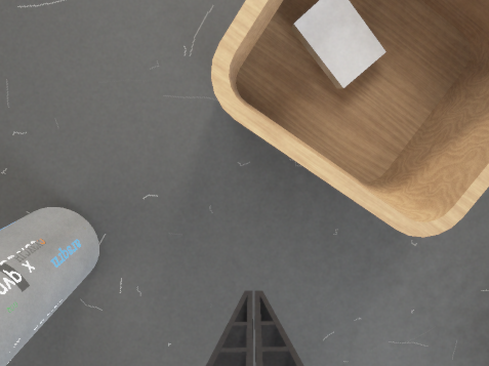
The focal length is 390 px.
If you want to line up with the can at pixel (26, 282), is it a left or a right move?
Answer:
Left.
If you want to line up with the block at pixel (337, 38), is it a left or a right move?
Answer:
Right.
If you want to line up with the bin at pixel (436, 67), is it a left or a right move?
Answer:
Right.
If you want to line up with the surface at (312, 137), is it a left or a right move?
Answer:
Right.
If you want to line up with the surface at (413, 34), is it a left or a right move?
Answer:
Right.
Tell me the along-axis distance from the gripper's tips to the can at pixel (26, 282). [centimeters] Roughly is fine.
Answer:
~4 centimeters.
